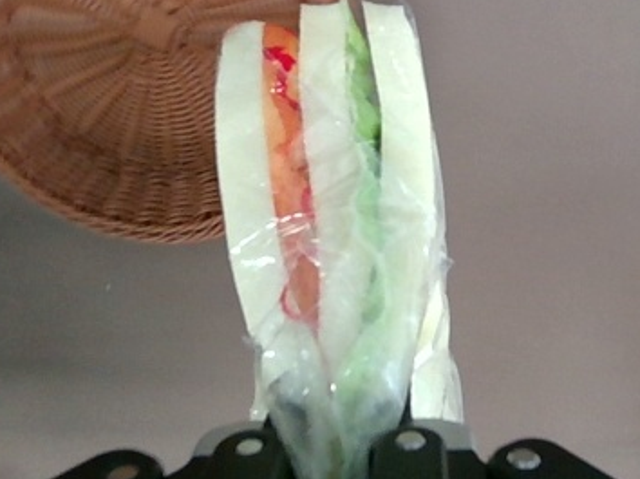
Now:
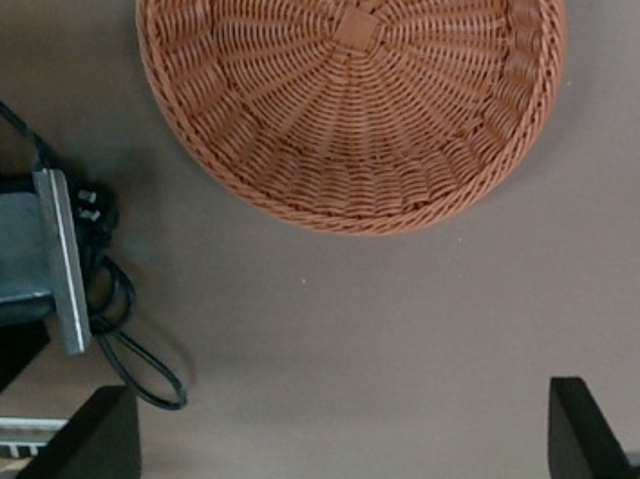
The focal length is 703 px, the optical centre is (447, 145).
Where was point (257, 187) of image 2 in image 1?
[43, 184]
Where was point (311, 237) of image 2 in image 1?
[116, 242]
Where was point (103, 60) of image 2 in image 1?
out of view
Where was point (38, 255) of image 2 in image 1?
out of view
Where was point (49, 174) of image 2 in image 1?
out of view
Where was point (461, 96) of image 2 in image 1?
hidden
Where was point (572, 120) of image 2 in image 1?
hidden
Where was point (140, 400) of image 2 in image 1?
out of view
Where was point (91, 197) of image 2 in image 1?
out of view
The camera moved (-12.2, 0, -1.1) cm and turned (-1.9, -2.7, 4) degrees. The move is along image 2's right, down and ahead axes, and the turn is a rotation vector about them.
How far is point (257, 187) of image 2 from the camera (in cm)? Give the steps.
In image 1: (43, 184)
Lens distortion: small
Corrected for the turn = (43, 184) rotated by (1.9, 2.7, -4) degrees = (89, 186)
Parallax in x = 89 - 257 = -168 px
Pixels from centre = 89 - 447 = -358 px
Depth = (focal length · move right - pixels from centre · move ahead) / parallax = (703 · (-12.2) - (-358) · (-1.1)) / (-168) = (-8576.6 - 393.8) / (-168) = -8970.4 / (-168) = 53.4 cm
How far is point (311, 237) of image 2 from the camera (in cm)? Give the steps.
In image 1: (116, 242)
Lens distortion: small
Corrected for the turn = (116, 242) rotated by (1.9, 2.7, -4) degrees = (163, 238)
Parallax in x = 163 - 311 = -148 px
Pixels from centre = 163 - 447 = -284 px
Depth = (focal length · move right - pixels from centre · move ahead) / parallax = (703 · (-12.2) - (-284) · (-1.1)) / (-148) = (-8576.6 - 312.4) / (-148) = -8889 / (-148) = 60.1 cm
